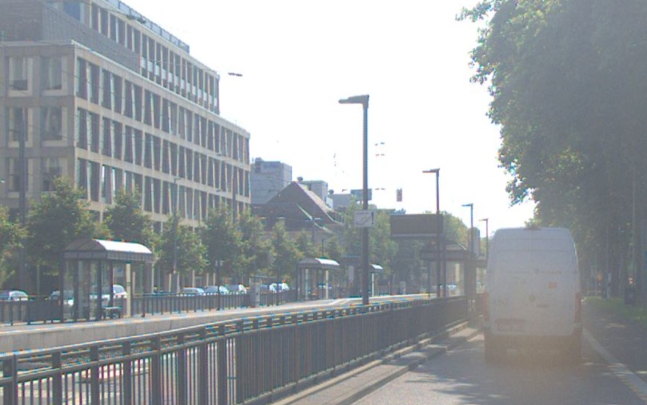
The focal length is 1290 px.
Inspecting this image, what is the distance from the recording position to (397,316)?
26.6m

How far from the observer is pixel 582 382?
67.2 ft

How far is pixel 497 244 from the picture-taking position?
988 inches

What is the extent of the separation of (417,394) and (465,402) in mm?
1234

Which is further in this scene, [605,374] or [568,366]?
[568,366]

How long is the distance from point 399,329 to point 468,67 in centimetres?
1467

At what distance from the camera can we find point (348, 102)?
78.1 feet

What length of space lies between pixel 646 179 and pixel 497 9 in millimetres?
40386

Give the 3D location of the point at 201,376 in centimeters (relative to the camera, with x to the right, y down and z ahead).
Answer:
(-112, 152, 1182)

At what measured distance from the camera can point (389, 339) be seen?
2492cm

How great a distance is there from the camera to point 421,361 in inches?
980

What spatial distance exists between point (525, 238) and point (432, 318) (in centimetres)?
956

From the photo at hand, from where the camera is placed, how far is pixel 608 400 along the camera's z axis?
17572mm

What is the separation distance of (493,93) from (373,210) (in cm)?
1590

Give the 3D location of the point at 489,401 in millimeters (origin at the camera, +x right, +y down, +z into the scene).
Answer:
(2214, 2533, 17081)

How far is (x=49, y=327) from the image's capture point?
40308 millimetres

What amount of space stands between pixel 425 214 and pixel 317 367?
23747mm

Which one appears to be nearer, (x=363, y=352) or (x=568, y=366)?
(x=363, y=352)

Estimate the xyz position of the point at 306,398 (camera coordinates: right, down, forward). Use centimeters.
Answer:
(-21, 228, 1566)

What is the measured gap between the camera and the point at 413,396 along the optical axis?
1761 cm
